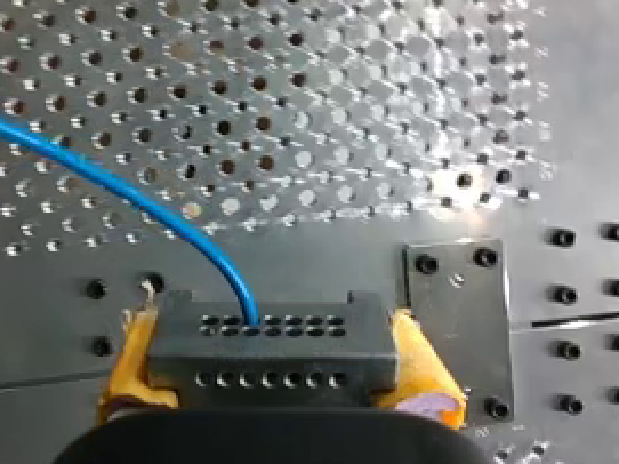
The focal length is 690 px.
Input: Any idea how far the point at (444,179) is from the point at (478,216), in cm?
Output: about 2.7 centimeters
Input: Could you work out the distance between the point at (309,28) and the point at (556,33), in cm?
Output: about 12.5 centimeters
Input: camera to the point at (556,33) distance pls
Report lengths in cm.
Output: about 35.9 centimeters
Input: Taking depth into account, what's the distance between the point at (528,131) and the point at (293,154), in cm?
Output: about 12.1 centimeters
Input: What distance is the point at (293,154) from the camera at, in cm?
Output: about 34.9 centimeters
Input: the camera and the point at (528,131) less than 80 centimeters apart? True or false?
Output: true
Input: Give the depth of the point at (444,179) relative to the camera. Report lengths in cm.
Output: about 36.0 centimeters
